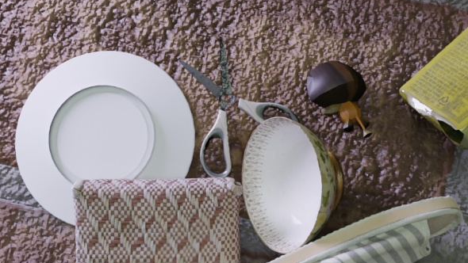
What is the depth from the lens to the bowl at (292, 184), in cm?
77.7
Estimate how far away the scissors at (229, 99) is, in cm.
82.9
